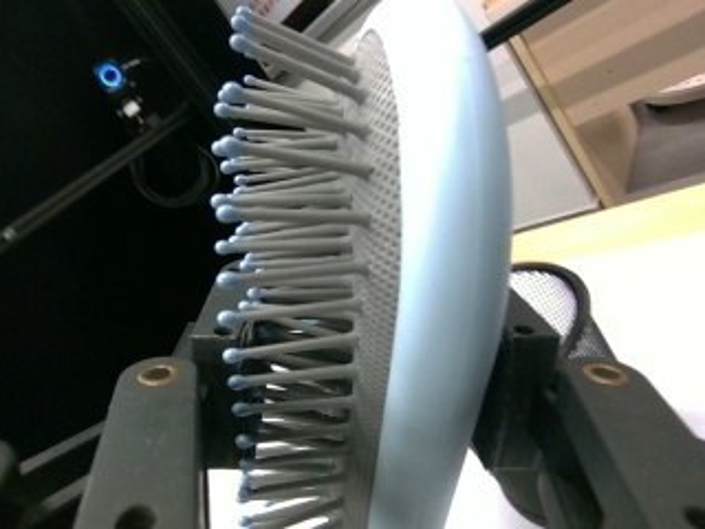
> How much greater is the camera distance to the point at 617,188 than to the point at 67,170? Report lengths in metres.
0.28 m
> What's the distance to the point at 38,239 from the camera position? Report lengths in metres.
1.16 m
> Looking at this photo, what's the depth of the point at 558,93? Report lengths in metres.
1.32 m
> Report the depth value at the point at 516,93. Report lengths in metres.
1.34 m
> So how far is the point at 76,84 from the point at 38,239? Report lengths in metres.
0.45 m
